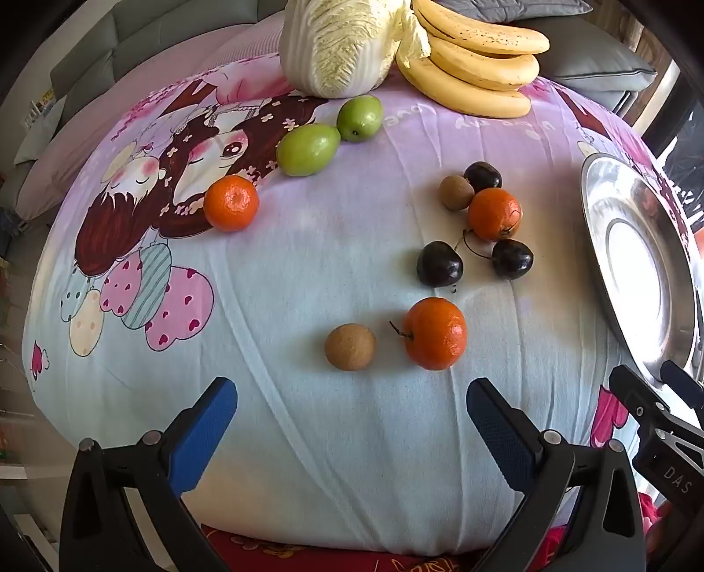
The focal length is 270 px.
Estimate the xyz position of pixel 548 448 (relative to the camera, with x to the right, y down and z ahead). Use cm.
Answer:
(5.9, 4.4, 5.6)

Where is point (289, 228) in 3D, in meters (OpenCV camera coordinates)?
(-0.043, -0.052, 0.180)

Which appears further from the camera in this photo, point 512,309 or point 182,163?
point 182,163

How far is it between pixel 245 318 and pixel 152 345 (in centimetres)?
8.4

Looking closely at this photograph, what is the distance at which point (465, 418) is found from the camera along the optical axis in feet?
0.444

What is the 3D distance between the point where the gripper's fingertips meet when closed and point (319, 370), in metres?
0.028

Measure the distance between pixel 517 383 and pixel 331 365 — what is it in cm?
11.5

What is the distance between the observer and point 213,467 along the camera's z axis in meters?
0.133

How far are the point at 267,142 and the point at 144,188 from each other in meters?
0.146

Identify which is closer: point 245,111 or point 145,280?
point 145,280

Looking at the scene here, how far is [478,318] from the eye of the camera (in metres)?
0.153

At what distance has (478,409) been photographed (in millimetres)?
96

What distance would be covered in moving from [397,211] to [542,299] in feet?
0.391

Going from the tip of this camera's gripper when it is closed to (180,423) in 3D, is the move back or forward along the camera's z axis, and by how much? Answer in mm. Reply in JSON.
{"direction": "back", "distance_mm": 60}

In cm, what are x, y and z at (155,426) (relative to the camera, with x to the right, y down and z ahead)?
(-14.2, 9.0, 14.3)

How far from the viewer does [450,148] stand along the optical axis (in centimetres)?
19.3

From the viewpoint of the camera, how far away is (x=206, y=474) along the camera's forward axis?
13.2cm

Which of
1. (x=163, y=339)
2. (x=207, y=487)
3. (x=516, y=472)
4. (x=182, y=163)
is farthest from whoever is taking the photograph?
(x=182, y=163)

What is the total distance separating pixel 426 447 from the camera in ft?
0.434

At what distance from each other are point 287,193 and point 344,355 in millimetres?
131

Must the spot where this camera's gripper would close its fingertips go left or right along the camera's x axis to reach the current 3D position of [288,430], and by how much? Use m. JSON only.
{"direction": "left", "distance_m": 0.036}

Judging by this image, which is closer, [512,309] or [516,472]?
[516,472]

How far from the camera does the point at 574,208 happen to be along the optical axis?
0.170 meters

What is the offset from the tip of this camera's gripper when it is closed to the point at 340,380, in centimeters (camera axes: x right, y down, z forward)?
(-0.6, 1.0, 1.8)

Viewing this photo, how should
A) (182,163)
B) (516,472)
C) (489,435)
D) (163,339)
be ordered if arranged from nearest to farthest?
(516,472), (489,435), (163,339), (182,163)

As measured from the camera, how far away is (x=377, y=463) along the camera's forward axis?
13.2 centimetres

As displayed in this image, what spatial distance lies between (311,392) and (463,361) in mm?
90
